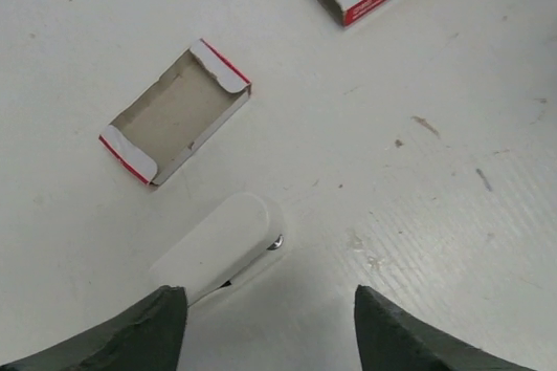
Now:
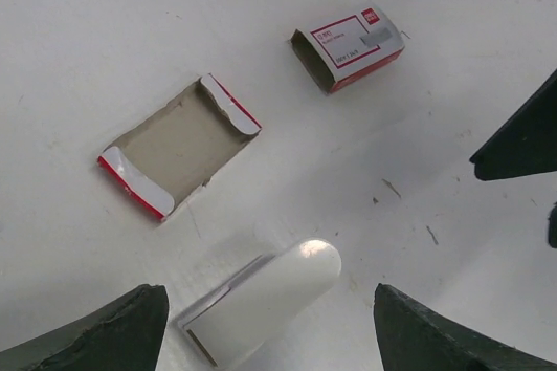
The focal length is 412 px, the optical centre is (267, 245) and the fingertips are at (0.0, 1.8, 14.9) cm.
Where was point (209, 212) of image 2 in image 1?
[201, 174]
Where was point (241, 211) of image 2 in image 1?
[232, 170]
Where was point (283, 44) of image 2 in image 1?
out of view
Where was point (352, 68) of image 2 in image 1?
out of view
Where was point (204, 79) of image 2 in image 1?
[194, 46]
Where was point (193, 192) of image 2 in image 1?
[179, 156]
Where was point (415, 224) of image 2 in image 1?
[457, 168]
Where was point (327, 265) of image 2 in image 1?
[255, 221]
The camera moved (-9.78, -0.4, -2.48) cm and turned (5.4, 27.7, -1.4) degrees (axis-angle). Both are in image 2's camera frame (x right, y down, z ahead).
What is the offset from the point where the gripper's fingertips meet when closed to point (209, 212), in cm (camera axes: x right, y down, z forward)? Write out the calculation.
In image 1: (201, 174)
Lens distortion: small
With the camera's turn undone = (201, 174) rotated by (-5.4, -27.7, 1.4) degrees = (-37, 198)
Parallax in x = -37 − 209 = -246 px
Pixels from centre = -37 − 267 = -304 px
Depth = (focal length × move right − pixels from centre × move ahead) / parallax = (412 × (-9.78) − (-304) × (-2.48)) / (-246) = (-4029.36 − 753.92) / (-246) = -4783.28 / (-246) = 19.4 cm
Right of the camera = (x − centre x) × depth / focal length = (209 − 267) × 19.4 / 412 = -2.7 cm
Down from the camera = (y − centre y) × depth / focal length = (212 − 245) × 19.4 / 412 = -1.6 cm
From the fingertips = (right, down, depth) − fingertips = (-2.7, -1.6, 19.4) − (0.0, 1.8, 14.9) = (-2.7, -3.4, 4.5) cm
Would the fingertips close on that exact spot? no
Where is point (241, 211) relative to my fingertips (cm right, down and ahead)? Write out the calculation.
In image 1: (232, 170)
Lens distortion: small
With the camera's turn undone = (232, 170) rotated by (-5.4, -27.7, 1.4) degrees = (8, 197)
Parallax in x = 8 − 241 = -233 px
Pixels from centre = 8 − 267 = -259 px
Depth = (focal length × move right − pixels from centre × move ahead) / parallax = (412 × (-9.78) − (-259) × (-2.48)) / (-233) = (-4029.36 − 642.32) / (-233) = -4671.68 / (-233) = 20.1 cm
Right of the camera = (x − centre x) × depth / focal length = (241 − 267) × 20.1 / 412 = -1.3 cm
Down from the camera = (y − centre y) × depth / focal length = (211 − 245) × 20.1 / 412 = -1.7 cm
From the fingertips = (right, down, depth) − fingertips = (-1.3, -1.7, 20.1) − (0.0, 1.8, 14.9) = (-1.3, -3.5, 5.2) cm
Would the fingertips close on that exact spot? no
